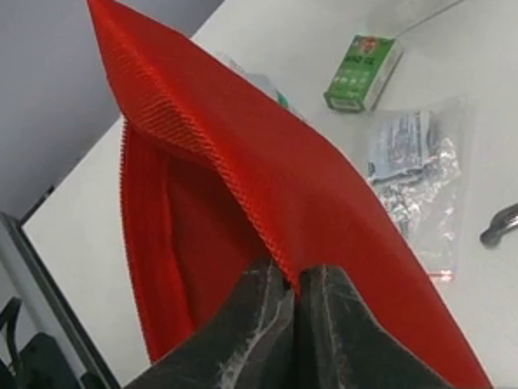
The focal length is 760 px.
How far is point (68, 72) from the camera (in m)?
0.70
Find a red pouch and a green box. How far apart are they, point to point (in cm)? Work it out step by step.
Red pouch: pixel (241, 191), depth ≈ 14.8 cm
Green box: pixel (374, 53), depth ≈ 54.1 cm
Offset across the image ≈ 11.4 cm
Depth offset = 54.1 - 14.8 = 39.3 cm
Straight-line distance = √(offset across the image² + depth offset²) = √(11.4² + 39.3²) = 40.9 cm
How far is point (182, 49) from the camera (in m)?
0.21
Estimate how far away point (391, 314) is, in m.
0.17
